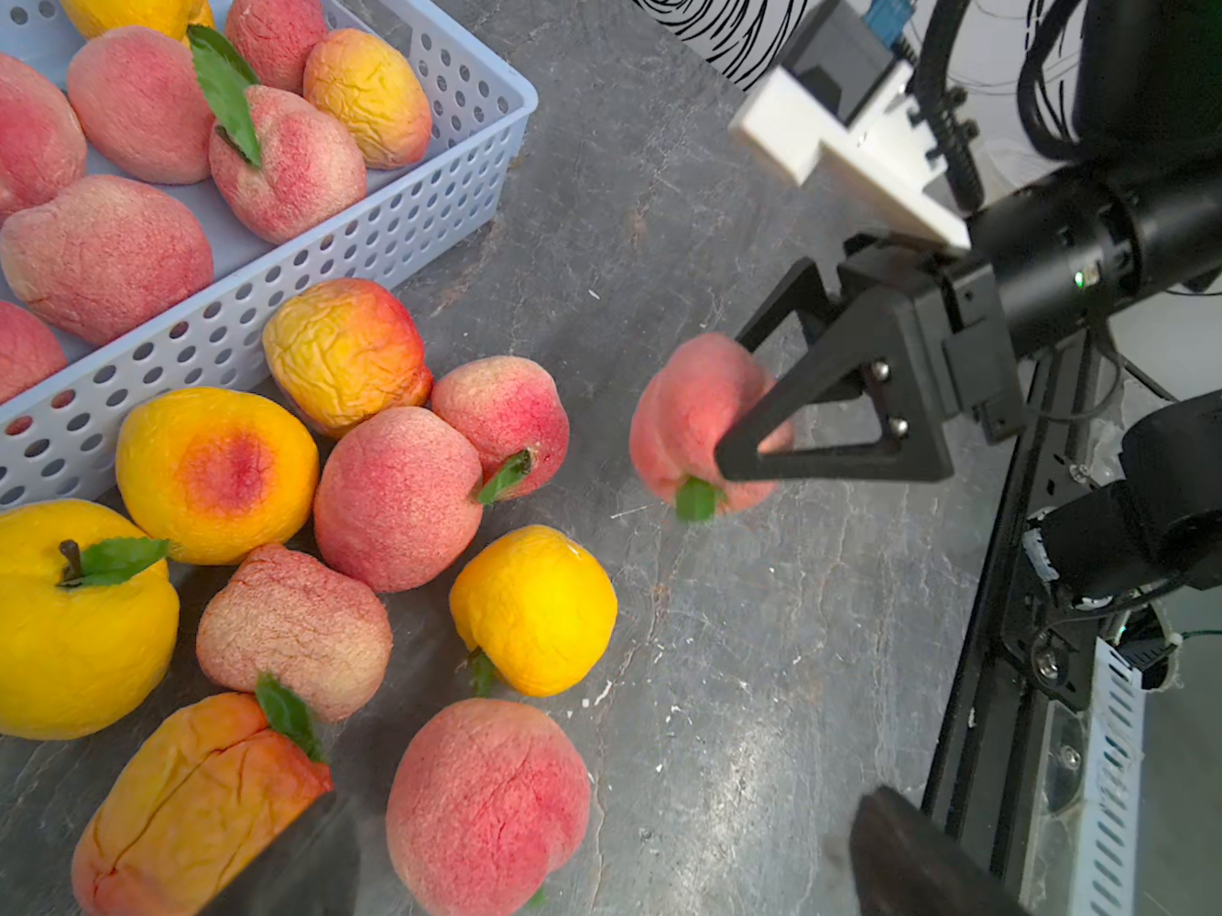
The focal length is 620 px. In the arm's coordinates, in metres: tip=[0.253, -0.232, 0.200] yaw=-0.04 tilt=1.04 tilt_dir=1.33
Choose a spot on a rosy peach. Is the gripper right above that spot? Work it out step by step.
Rosy peach: at (486, 812)
Where the gripper would land: (476, 840)
Offset right in the image ≈ 0.003 m
Offset up in the image ≈ 0.008 m
Image right, in the arm's axes = (cos(yaw), sin(yaw)) = (cos(-0.04), sin(-0.04)) = (0.999, -0.040)
Image up, in the arm's axes = (-sin(yaw), cos(yaw)) = (0.040, 0.999)
Move = offset right × image right + offset up × image up = 0.003 × (0.999, -0.040) + 0.008 × (0.040, 0.999) = (0.003, 0.008) m
Target = tip + move = (0.253, -0.232) + (0.003, 0.008) = (0.256, -0.224) m
Length of the move = √(0.003² + 0.008²) = 0.009 m
Lined up (within 0.02 m)? 0.009 < 0.02, so yes
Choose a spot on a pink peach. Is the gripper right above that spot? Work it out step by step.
Pink peach: at (683, 406)
Where the gripper would land: (476, 840)
Offset right in the image ≈ 0.058 m
Offset up in the image ≈ 0.136 m
Image right, in the arm's axes = (cos(yaw), sin(yaw)) = (cos(-0.04), sin(-0.04)) = (0.999, -0.040)
Image up, in the arm's axes = (-sin(yaw), cos(yaw)) = (0.040, 0.999)
Move = offset right × image right + offset up × image up = 0.058 × (0.999, -0.040) + 0.136 × (0.040, 0.999) = (0.063, 0.134) m
Target = tip + move = (0.253, -0.232) + (0.063, 0.134) = (0.316, -0.098) m
Length of the move = √(0.063² + 0.134²) = 0.148 m
Lined up (within 0.02 m)? 0.148 ≥ 0.02, so no
